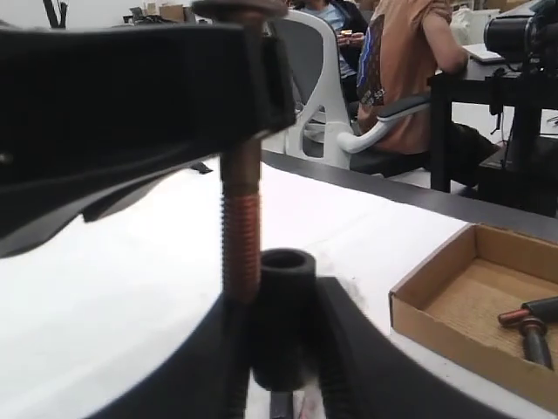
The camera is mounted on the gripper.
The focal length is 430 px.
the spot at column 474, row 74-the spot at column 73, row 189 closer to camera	The spot at column 73, row 189
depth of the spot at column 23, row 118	9 cm
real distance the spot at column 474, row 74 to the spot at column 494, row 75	11 cm
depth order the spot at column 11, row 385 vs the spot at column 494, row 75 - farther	The spot at column 494, row 75
